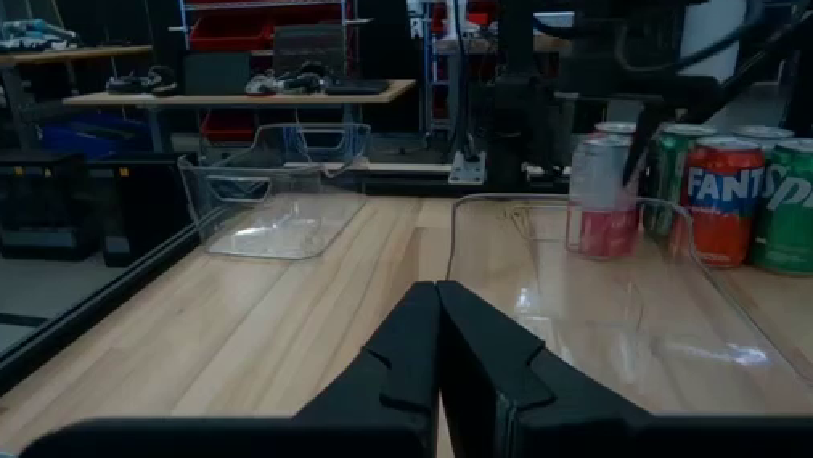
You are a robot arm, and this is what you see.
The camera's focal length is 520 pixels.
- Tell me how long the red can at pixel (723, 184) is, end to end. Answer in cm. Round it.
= 12
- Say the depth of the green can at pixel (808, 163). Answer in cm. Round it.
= 46
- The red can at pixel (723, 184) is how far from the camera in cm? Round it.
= 48
